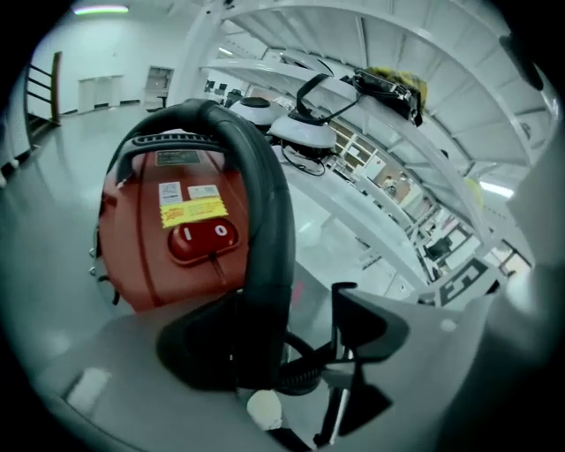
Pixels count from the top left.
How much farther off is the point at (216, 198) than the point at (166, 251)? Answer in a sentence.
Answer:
The distance from the camera to the point at (216, 198) minus the distance to the point at (166, 251) comes out to 53 millimetres.
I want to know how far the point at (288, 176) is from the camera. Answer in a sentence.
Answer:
The point at (288, 176) lies at roughly 546 millimetres from the camera.
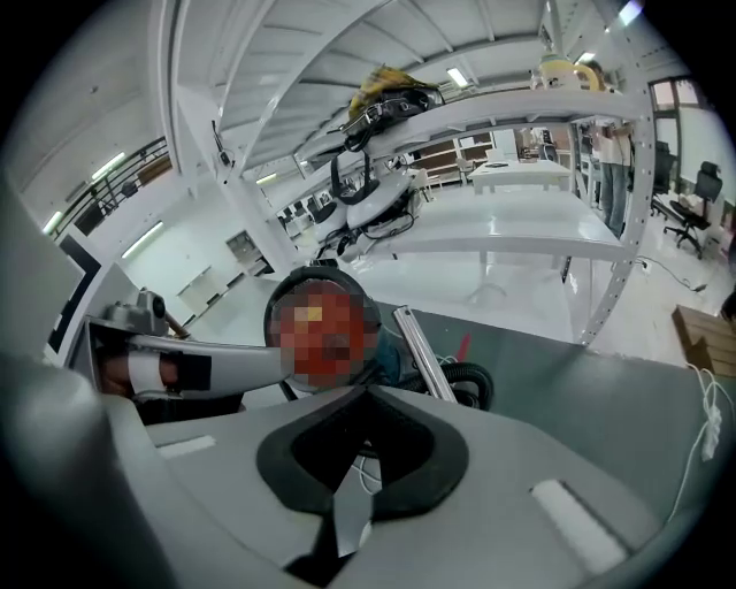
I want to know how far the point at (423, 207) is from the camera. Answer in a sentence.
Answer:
The point at (423, 207) lies at roughly 937 millimetres from the camera.
